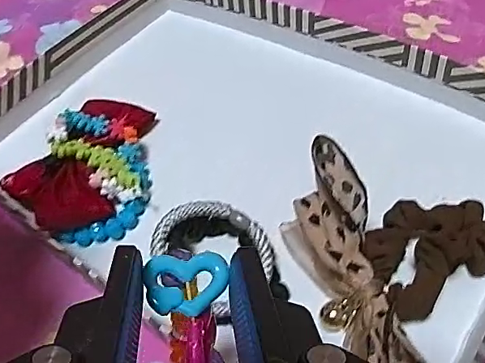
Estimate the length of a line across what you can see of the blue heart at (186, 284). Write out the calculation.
Real span ~ 1.5 cm
Edge pixels: (185, 260), (188, 316)
Span in pixels = sqrt((188 - 185)**2 + (316 - 260)**2) = 56 px
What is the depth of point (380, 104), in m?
0.305
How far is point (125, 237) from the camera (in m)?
0.270
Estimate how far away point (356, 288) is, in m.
0.207
